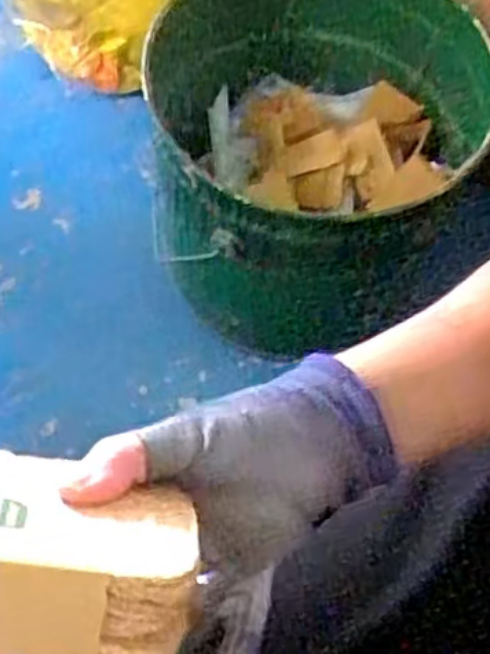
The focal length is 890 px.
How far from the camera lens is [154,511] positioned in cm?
32.9

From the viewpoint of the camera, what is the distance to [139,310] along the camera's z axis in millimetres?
968

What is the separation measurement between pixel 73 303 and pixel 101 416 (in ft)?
0.444

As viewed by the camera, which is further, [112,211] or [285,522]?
[112,211]

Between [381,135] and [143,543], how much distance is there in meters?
0.624

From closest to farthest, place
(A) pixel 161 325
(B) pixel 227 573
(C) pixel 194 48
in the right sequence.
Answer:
(B) pixel 227 573
(C) pixel 194 48
(A) pixel 161 325

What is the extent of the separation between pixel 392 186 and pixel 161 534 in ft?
1.948

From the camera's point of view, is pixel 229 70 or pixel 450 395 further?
pixel 229 70

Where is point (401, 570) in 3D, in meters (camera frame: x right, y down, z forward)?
(0.076, 0.120, 0.436)

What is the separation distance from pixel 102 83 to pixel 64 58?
5.2 centimetres

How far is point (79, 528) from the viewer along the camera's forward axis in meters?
0.306

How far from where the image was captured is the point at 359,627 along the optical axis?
0.427m

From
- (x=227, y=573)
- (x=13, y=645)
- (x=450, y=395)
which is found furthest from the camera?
(x=450, y=395)

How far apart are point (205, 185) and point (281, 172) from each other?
0.560 feet

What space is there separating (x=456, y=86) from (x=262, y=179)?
0.231 meters

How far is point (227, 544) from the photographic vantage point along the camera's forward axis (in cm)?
35.9

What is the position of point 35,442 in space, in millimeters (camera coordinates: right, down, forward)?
(-214, 118, 891)

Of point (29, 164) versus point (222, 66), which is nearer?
point (222, 66)

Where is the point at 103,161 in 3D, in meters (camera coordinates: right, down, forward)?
(-0.166, -0.193, 1.038)

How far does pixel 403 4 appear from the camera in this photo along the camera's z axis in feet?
2.898

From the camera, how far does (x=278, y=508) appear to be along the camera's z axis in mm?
367

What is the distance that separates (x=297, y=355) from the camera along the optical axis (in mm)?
932

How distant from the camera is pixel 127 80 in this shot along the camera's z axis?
1042 mm
